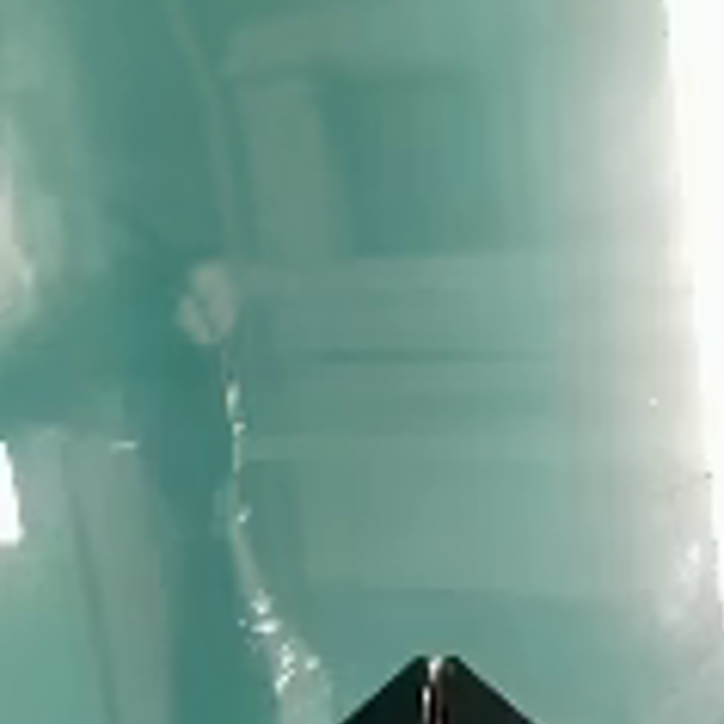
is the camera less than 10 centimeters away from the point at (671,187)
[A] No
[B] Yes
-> A
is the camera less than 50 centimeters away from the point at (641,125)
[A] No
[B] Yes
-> B
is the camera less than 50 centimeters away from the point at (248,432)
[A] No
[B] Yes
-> B
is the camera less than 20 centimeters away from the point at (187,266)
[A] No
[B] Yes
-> A
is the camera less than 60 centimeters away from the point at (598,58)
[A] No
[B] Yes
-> B
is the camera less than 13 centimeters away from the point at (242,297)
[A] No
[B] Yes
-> A
